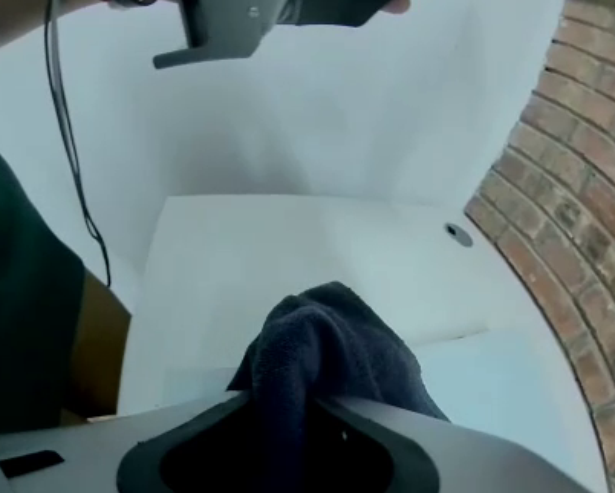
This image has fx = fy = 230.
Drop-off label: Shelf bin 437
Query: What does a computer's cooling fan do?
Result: It moves air through the computer to carry heat away from its parts.
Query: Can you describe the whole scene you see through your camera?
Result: A dark, soft-looking cloth is bunched up at the gripper over a white surface. There is a brick wall on the right and a pale wall behind, with a dark cable hanging on the left. Part of another dark gripper-like device, with some skin showing beside it, is visible at the top.
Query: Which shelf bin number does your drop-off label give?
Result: Bin 437.
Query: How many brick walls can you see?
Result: One.
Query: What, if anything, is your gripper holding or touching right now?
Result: A dark blue cloth.
Query: How far does the camera sit from point column 421, row 161? Tell me briefly.
Result: Maybe 415 millimeters.
